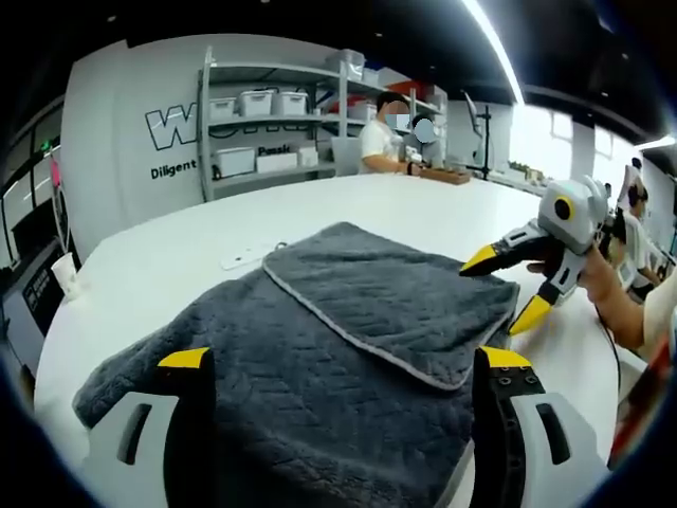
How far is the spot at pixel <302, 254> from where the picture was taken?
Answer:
about 33.1 cm
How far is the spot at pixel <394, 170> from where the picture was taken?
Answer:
about 137.4 cm
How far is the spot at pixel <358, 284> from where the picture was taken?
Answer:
about 27.5 cm
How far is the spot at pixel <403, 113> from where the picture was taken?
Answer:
about 145.9 cm
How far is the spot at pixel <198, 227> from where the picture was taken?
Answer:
about 52.3 cm
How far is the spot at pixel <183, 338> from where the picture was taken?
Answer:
about 16.6 cm
